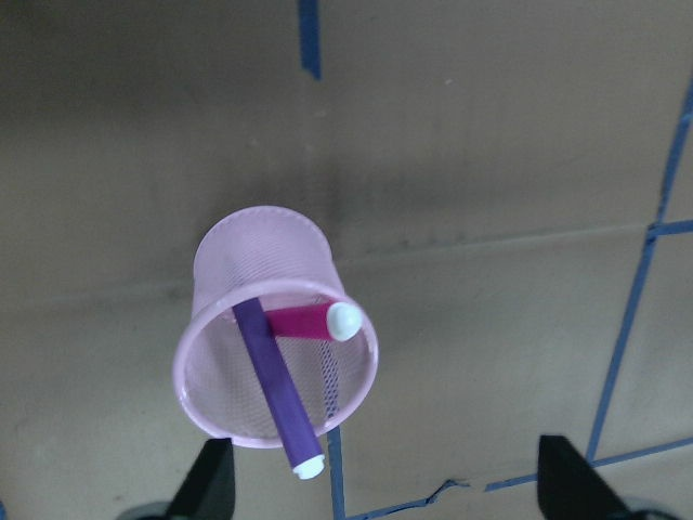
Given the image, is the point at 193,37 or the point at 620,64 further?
the point at 620,64

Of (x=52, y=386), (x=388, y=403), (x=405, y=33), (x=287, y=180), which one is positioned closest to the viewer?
(x=405, y=33)

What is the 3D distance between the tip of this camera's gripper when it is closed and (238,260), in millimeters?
110

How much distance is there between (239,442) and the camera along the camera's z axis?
0.775 feet

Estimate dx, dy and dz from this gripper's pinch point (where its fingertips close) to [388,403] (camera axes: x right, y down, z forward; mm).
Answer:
(16, 51, 219)

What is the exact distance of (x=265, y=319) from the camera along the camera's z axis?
246mm

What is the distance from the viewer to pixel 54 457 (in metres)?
0.333

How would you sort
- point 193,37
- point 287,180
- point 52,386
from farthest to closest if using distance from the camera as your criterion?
point 52,386, point 287,180, point 193,37

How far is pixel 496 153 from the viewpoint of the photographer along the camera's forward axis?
306 mm

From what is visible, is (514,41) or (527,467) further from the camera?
(527,467)

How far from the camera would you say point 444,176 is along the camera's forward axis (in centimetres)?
30.5

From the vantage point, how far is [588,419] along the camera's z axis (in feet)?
1.456

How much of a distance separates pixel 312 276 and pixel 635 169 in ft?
0.807

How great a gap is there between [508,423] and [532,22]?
1.010 feet

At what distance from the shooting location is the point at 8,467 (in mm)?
327

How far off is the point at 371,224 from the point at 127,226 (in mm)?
140

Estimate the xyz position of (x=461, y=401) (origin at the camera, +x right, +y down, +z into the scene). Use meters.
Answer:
(0.088, 0.112, 0.397)

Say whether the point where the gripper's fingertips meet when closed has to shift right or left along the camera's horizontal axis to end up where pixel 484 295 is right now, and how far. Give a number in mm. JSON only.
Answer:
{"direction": "right", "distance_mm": 82}

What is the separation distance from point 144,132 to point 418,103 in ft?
0.483

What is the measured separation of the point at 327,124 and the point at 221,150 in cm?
5.9

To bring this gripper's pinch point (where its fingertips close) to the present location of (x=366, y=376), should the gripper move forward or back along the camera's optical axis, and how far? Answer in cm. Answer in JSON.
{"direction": "forward", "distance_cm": 7.5}

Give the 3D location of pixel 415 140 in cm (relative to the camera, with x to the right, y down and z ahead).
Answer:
(3.7, -6.9, 29.0)

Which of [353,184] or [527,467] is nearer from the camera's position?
[353,184]

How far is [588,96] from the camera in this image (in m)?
0.303

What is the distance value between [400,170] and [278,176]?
7.1cm

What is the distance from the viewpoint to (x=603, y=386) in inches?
16.83

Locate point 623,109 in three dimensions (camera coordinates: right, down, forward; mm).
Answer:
(170, -93, 312)
